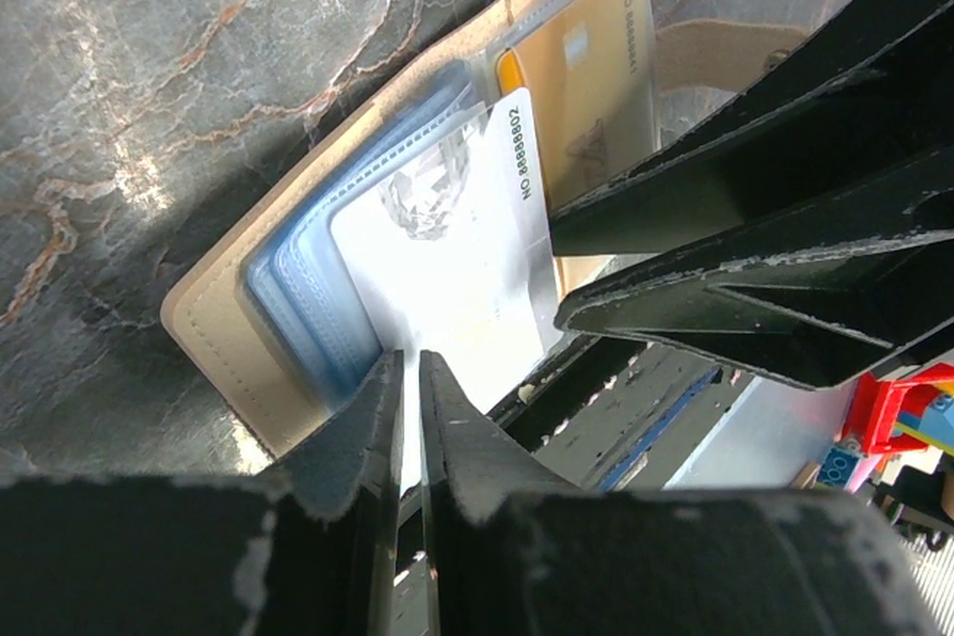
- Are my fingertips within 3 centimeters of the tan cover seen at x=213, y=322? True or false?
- False
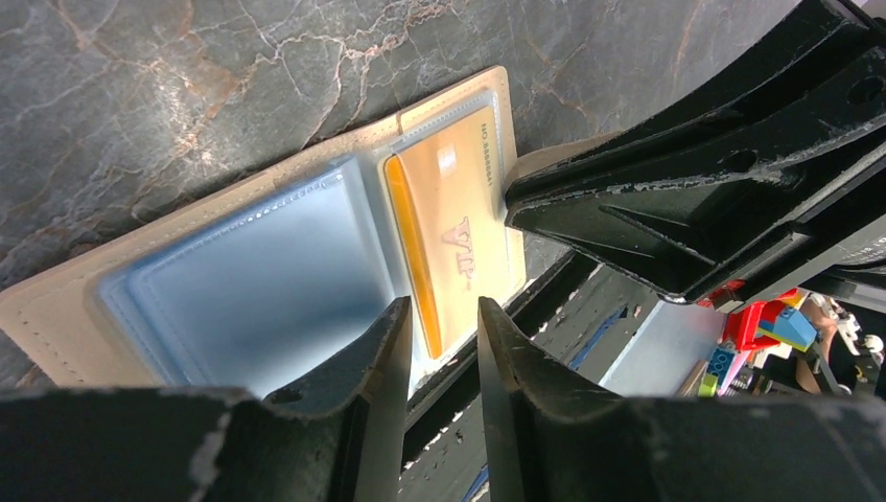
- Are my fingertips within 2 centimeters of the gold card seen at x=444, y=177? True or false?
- False
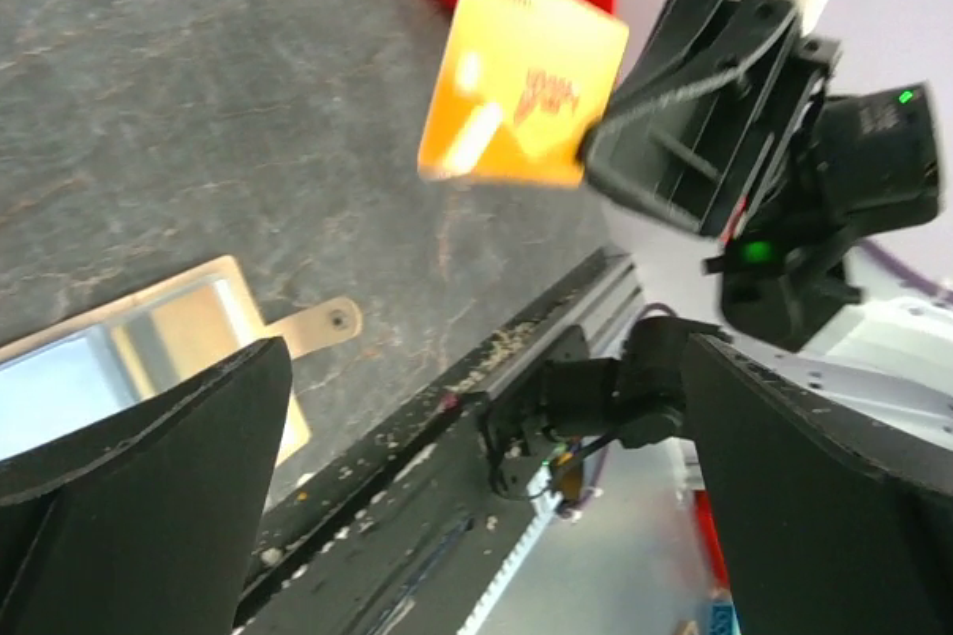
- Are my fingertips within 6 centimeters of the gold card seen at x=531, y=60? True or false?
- False
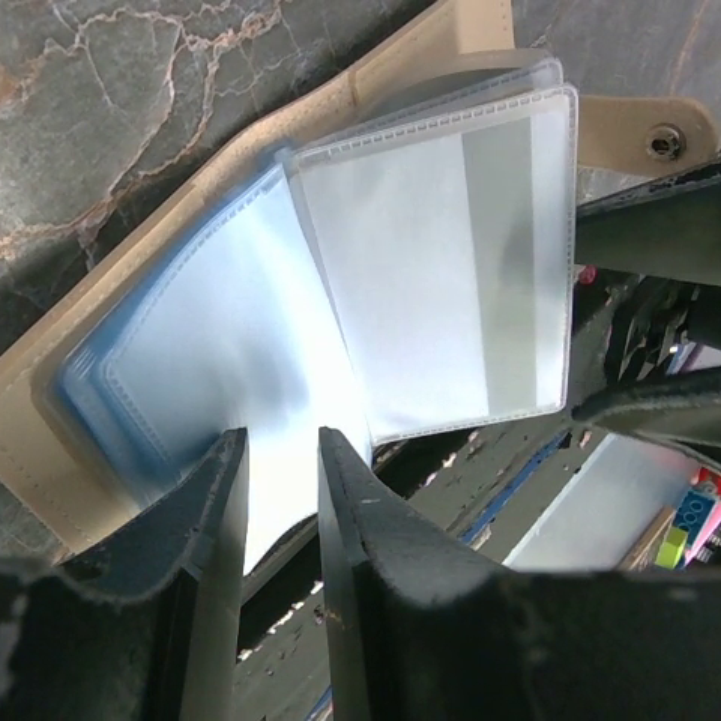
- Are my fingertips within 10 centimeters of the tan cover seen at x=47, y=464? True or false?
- True
